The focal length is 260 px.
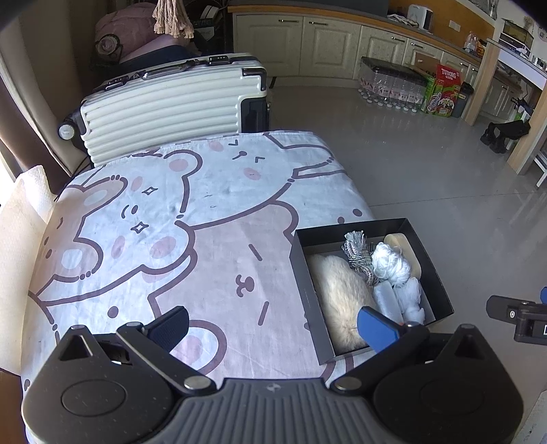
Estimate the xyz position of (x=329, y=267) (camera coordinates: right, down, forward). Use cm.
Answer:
(7.3, 2.3, 31.9)

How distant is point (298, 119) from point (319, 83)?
511 millimetres

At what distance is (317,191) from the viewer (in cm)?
48.8

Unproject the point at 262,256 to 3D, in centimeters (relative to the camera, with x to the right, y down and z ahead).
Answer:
(-1.6, 1.2, 39.8)

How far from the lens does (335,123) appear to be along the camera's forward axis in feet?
3.308

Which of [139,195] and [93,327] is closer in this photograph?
[93,327]

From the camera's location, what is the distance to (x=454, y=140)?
107.2cm

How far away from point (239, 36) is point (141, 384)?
1.439m

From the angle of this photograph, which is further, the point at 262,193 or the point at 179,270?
the point at 262,193

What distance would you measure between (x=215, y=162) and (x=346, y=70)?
1237 millimetres

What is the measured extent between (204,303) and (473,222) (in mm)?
918

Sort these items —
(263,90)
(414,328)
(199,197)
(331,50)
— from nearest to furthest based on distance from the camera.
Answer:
(414,328) < (199,197) < (263,90) < (331,50)

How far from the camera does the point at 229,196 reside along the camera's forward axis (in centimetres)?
47.3

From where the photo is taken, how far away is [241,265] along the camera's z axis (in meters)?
0.388

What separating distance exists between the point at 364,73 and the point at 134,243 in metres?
1.450

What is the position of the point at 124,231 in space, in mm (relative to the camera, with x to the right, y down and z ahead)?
(-278, -32, 421)

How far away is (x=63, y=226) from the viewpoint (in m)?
0.435

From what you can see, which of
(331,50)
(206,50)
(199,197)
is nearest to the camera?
(199,197)

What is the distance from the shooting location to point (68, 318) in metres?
0.320

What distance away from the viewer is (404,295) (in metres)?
0.326

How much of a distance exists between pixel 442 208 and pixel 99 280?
979 millimetres

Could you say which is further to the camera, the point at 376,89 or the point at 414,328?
the point at 376,89

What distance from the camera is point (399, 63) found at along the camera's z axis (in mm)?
1153
